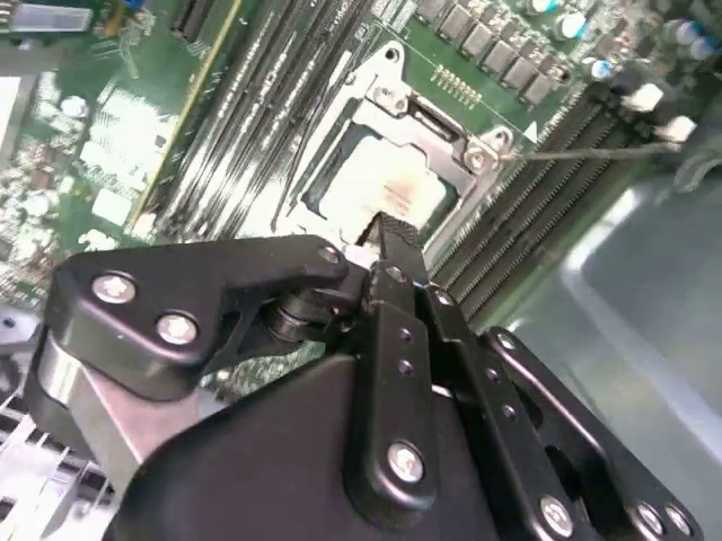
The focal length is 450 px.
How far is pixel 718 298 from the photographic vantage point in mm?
147

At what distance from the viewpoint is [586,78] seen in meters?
0.18

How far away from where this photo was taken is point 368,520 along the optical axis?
0.06m

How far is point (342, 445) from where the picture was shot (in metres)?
0.07

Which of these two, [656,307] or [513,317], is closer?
[656,307]

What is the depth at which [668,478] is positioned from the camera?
5.17 inches

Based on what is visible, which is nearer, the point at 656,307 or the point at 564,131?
the point at 656,307

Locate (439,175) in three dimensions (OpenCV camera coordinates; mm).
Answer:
(33, -38, 186)

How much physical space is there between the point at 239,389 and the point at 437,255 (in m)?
0.13

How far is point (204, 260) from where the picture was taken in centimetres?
8.9

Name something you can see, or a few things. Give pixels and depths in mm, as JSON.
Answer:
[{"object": "chip", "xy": [377, 180], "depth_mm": 186}]

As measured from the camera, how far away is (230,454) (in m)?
0.06

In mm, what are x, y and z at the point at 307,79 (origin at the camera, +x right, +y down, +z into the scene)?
(-20, -73, 172)

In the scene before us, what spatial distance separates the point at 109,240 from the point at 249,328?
12.9 centimetres

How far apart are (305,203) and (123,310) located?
0.13 metres

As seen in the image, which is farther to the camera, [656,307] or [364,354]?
[656,307]

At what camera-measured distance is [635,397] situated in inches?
6.01

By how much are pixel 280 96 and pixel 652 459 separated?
0.590 feet
